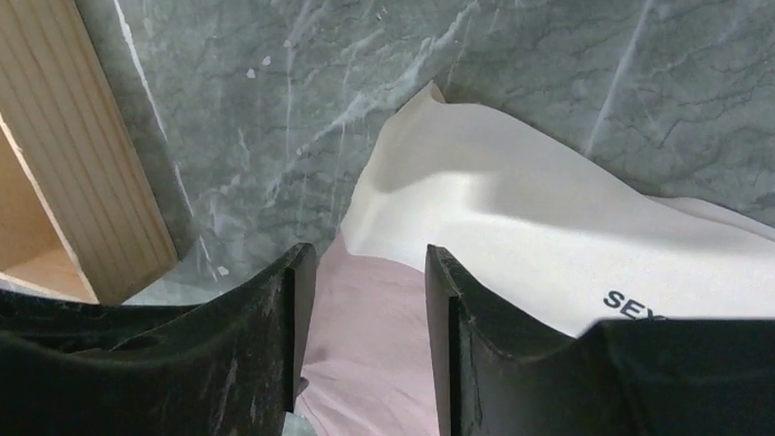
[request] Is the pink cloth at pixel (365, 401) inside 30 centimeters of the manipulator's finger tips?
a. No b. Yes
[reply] b.
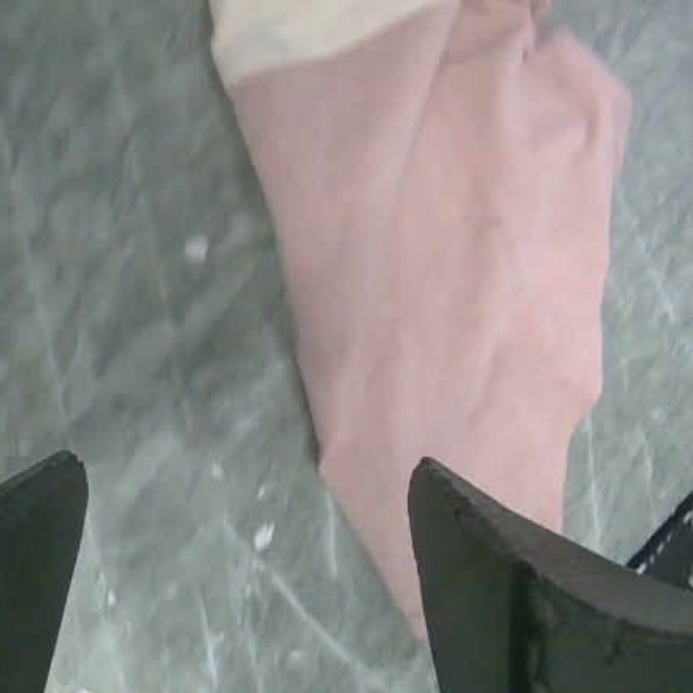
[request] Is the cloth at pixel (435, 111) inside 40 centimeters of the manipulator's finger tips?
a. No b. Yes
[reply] b.
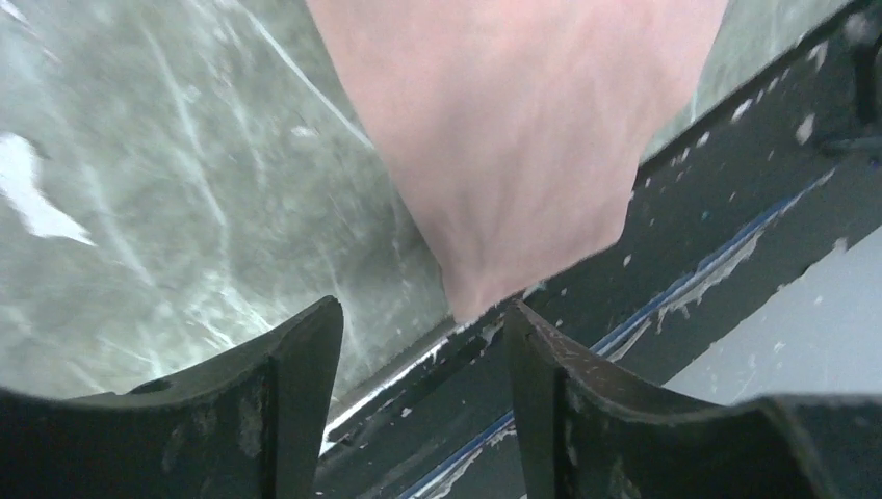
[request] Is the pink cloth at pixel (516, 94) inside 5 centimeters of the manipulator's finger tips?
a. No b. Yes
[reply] a.
